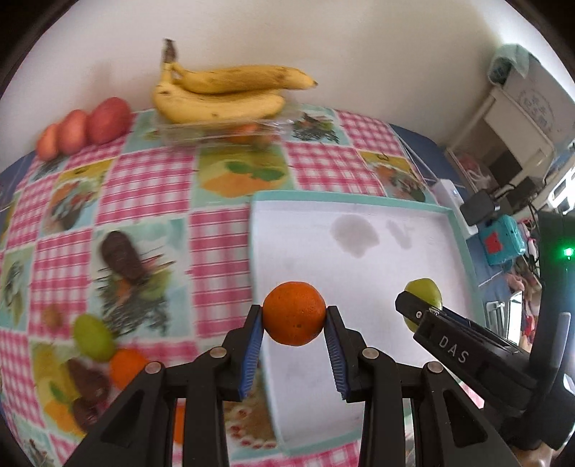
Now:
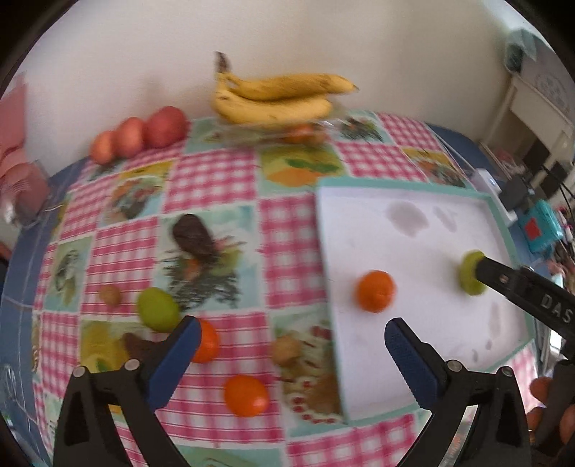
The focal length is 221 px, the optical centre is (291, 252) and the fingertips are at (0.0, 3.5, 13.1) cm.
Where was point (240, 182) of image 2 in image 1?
[175, 190]
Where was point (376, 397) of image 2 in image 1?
[314, 425]
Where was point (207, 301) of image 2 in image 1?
[138, 327]
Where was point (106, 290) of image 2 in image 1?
[48, 310]
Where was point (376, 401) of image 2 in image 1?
[314, 428]
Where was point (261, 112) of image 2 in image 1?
[202, 110]
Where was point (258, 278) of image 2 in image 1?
[187, 304]
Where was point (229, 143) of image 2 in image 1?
[168, 142]
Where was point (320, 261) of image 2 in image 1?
[251, 286]
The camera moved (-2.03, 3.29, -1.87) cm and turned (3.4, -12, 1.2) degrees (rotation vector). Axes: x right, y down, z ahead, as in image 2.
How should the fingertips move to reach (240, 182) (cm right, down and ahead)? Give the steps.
Match in image 1: (175, 190)
Lens distortion: too large to triangulate
Depth ≈ 25.4 cm
Right of the camera ≈ -6.1 cm
Down from the camera ≈ -8.5 cm
From the fingertips = (right, down, depth) − fingertips = (-6.1, -8.5, 25.4) − (0.0, 3.5, 13.1) = (-6.1, -12.0, 12.3) cm
Between the fingers? no
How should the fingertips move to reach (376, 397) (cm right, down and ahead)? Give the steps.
Match in image 1: (314, 425)
Lens distortion: too large to triangulate
Depth ≈ 15.2 cm
Right of the camera ≈ 7.4 cm
Down from the camera ≈ 12.6 cm
From the fingertips = (right, down, depth) − fingertips = (7.4, 12.6, 15.2) − (0.0, 3.5, 13.1) = (7.4, 9.1, 2.1) cm
Between the fingers? no
